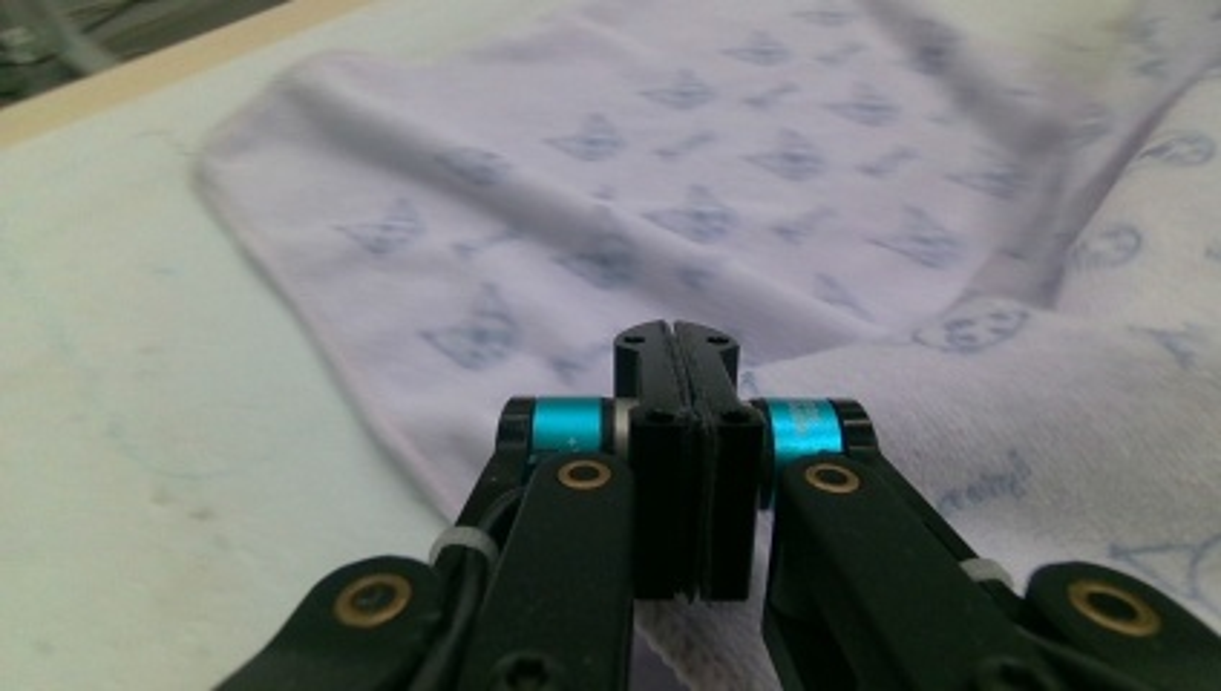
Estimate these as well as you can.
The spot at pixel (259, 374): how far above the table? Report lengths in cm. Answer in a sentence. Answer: The spot at pixel (259, 374) is 0.0 centimeters above the table.
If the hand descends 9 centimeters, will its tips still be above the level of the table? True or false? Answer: False.
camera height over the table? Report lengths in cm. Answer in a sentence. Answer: The lens's height over the table is 16.0 centimeters.
